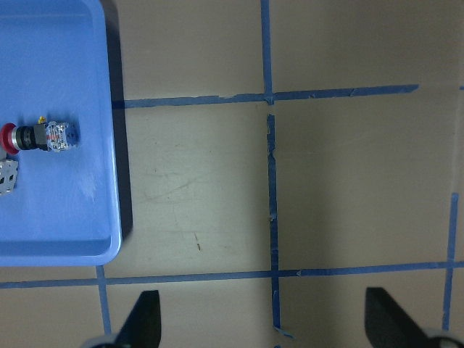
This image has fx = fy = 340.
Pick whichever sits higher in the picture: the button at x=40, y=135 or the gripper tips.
the button at x=40, y=135
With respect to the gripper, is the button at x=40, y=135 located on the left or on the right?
left
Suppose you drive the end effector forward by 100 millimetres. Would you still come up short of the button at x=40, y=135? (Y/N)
Y
